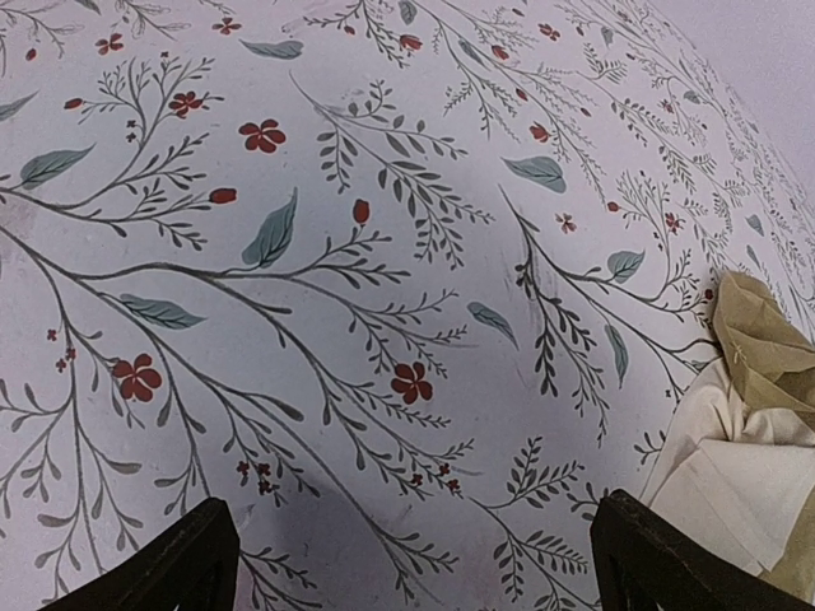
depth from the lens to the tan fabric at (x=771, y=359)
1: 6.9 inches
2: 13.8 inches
1: 6.9 inches
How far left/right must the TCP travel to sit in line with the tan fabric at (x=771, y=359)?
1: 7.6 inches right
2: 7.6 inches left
1: 7.6 inches right
